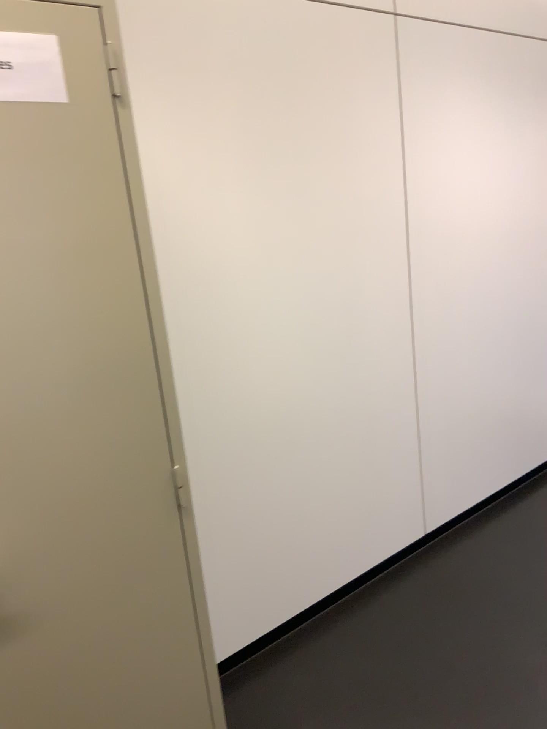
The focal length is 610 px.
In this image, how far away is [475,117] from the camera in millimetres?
2586

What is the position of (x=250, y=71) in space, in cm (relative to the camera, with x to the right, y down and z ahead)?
(-7, -87, 185)

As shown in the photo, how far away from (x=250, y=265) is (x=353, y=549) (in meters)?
1.21

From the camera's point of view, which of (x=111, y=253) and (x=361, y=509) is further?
(x=361, y=509)

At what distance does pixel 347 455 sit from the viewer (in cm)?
231

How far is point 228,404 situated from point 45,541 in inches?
35.4

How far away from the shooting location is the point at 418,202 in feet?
7.92

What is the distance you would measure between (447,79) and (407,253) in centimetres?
72

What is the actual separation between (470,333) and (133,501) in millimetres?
1952

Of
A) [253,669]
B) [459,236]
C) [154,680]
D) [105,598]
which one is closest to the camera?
[105,598]

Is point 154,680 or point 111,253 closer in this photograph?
point 111,253

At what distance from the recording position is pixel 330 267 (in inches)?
84.9

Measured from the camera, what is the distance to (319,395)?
7.18 feet

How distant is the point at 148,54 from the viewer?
5.29 ft

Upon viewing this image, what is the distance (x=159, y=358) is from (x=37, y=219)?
0.34m

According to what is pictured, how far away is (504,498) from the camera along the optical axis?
304 centimetres

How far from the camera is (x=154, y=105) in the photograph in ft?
5.43

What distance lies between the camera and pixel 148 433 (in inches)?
47.1

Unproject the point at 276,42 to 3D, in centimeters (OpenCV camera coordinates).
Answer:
(1, -98, 190)

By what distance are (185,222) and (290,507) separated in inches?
41.4

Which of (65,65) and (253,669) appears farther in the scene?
(253,669)

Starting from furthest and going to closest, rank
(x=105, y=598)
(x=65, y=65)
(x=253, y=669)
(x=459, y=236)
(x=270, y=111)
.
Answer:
(x=459, y=236) → (x=253, y=669) → (x=270, y=111) → (x=105, y=598) → (x=65, y=65)

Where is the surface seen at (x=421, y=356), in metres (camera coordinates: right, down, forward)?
(0.62, 0.00, 2.53)
